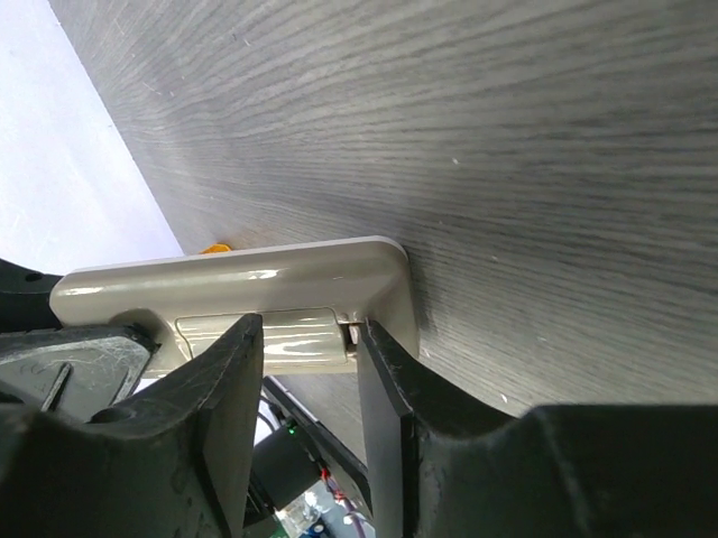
1. quick q: the battery cover @ column 296, row 340 under 10 in from the cam? (yes/no)
Yes.
2. Please give distance of the battery cover @ column 296, row 340 from the spot at column 342, row 158. In inches, please.
Around 2.4 in, point to point.
3. Of the two, the spot at column 132, row 229 and the spot at column 364, row 467, which one is farther back?
The spot at column 132, row 229 is more distant.
4. The spot at column 644, row 311 or the spot at column 342, row 158, which one's closer?
Going with the spot at column 644, row 311.
5. How long would a straight line from the spot at column 364, row 467 to the spot at column 644, row 311 be in inches?
roughly 12.8 in
6. What's the z-distance of the spot at column 521, row 472 from the camera in inches?
Depth: 1.7 in.
7. please estimate depth for the spot at column 364, row 353
In inches, please.
Around 5.2 in.
8. distance camera the spot at column 604, row 82
In inches, please.
Roughly 3.1 in.
